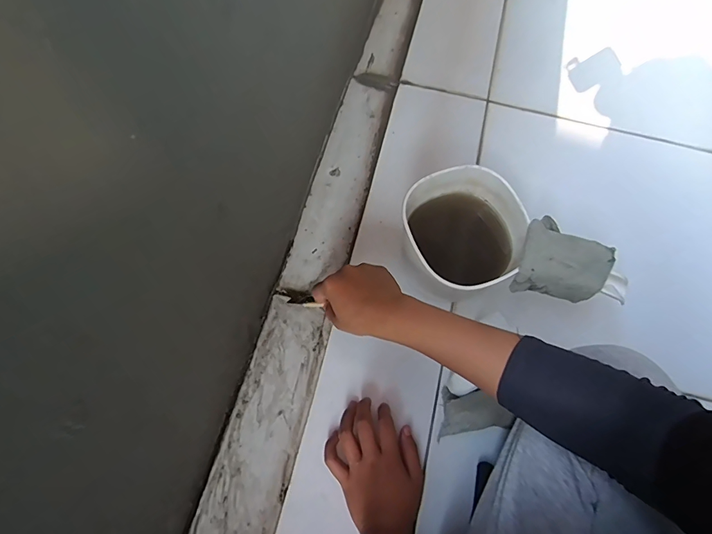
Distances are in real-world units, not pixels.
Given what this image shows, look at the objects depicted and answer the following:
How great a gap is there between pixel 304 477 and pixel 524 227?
0.386m

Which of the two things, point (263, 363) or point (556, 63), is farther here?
point (556, 63)

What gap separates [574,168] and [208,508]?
2.231 feet

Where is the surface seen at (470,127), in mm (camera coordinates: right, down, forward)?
(184, -224, 659)

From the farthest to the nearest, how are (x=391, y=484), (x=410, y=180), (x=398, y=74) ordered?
(x=398, y=74) → (x=410, y=180) → (x=391, y=484)

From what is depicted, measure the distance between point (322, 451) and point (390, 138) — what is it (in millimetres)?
454

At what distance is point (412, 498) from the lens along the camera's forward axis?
437 millimetres

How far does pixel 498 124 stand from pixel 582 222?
20.1 centimetres

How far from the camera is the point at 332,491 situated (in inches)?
18.41

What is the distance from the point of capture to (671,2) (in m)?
0.912

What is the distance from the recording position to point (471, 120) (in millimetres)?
662

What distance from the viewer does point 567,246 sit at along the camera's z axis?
457 mm

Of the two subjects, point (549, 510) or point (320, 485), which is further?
point (320, 485)

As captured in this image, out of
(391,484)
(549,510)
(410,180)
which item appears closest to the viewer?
(549,510)

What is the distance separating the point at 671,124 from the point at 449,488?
68.0 cm

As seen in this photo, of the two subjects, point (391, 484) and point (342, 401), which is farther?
point (342, 401)

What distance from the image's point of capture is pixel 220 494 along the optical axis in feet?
1.567

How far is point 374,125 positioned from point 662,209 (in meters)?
0.460

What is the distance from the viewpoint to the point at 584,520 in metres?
0.337

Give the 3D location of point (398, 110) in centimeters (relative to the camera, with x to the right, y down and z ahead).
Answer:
(6.8, -25.0, 65.7)

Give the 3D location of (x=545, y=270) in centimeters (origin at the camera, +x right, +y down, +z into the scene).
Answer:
(21.0, 0.3, 45.3)

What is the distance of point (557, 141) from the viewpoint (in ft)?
2.113

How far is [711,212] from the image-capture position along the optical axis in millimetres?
618
